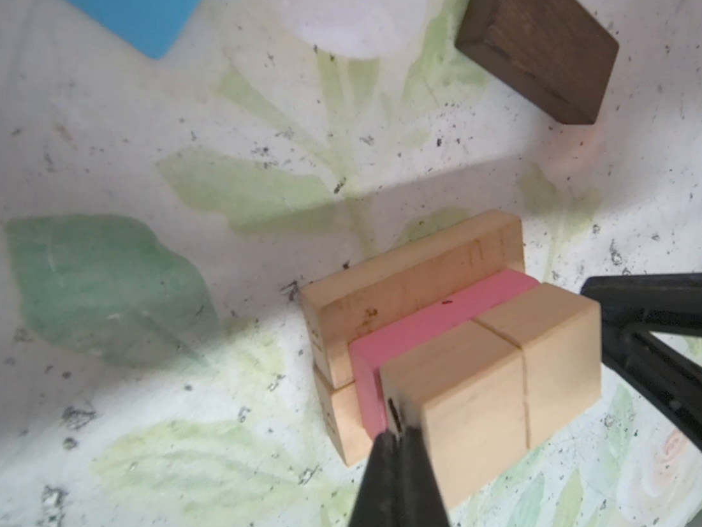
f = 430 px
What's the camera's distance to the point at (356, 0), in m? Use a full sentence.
The point at (356, 0) lies at roughly 0.112 m from the camera.
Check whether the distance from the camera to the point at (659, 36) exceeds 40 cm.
No
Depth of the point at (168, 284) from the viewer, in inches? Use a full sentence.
Looking through the camera, the point at (168, 284) is about 4.4 in away.
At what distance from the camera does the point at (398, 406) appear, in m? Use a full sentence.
The point at (398, 406) appears at a camera distance of 0.103 m.
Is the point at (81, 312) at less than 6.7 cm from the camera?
No
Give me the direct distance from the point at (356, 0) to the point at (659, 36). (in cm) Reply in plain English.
Straight-line distance, the point at (356, 0) to the point at (659, 36): 15.0 cm.
